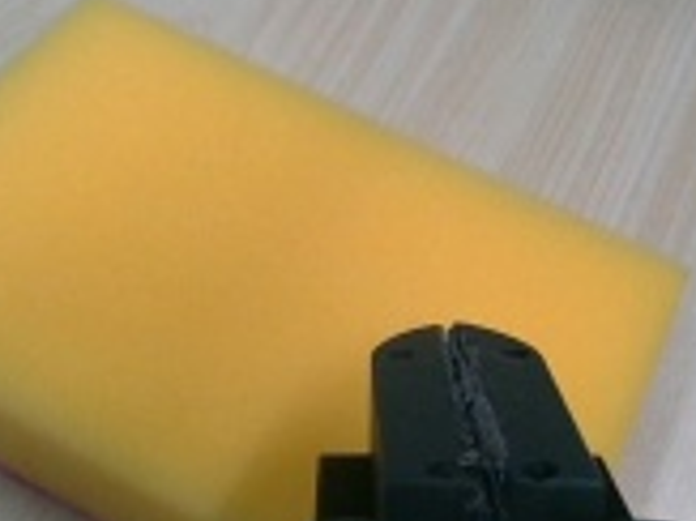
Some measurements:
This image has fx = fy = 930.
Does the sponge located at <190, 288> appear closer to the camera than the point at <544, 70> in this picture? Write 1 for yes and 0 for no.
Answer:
1
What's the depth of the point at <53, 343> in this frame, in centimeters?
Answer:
Its depth is about 11.8 cm.
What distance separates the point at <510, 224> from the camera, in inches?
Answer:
Looks like 5.5 in.
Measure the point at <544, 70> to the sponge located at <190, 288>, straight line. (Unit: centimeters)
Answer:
11.2 cm or so.
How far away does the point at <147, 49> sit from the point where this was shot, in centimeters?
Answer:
I'd estimate 15.0 cm.
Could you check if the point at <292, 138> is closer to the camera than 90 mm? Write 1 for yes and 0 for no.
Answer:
0
